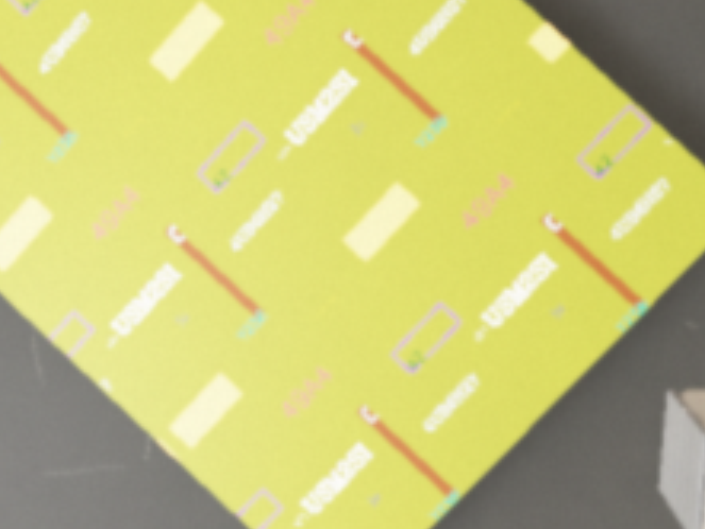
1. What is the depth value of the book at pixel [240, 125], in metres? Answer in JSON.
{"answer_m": 0.349}
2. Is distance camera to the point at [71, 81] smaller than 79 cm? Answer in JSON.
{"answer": true}
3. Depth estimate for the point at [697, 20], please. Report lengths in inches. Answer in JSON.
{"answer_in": 13.7}
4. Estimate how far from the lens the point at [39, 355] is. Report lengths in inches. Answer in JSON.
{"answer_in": 14.9}
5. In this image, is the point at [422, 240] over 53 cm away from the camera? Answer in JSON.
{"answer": false}
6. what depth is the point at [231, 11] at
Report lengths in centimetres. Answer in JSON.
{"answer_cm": 34.5}
